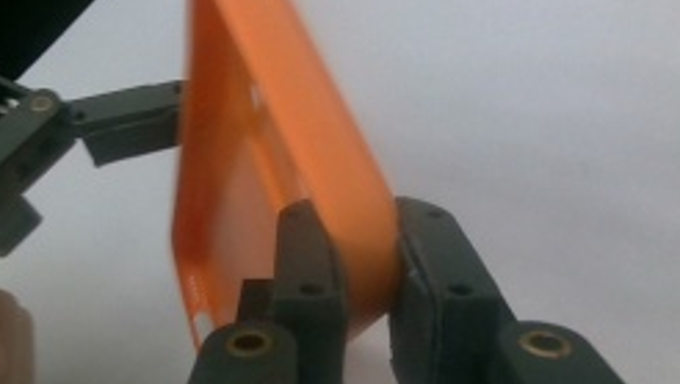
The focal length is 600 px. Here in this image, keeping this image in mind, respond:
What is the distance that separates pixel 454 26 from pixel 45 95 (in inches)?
7.96

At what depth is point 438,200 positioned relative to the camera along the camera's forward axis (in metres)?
0.247

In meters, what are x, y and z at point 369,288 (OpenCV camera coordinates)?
(0.004, 0.015, 0.091)

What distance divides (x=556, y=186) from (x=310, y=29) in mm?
174

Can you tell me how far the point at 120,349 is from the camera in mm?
266

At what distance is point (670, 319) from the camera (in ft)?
0.625

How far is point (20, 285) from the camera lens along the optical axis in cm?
32.0

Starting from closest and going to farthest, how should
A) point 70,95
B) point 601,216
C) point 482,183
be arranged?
point 601,216 → point 482,183 → point 70,95

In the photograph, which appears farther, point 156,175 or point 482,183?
point 156,175

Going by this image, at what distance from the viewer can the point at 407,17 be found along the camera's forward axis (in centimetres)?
31.4

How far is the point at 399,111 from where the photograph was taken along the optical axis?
281mm

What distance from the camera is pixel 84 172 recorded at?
13.87 inches

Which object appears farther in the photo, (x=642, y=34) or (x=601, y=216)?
(x=642, y=34)

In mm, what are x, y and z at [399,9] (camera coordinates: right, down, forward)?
(31, -96, 320)

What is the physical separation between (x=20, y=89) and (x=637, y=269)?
197 millimetres

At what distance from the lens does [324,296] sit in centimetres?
7.5

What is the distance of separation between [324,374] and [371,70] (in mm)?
244

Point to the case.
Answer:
(275,139)
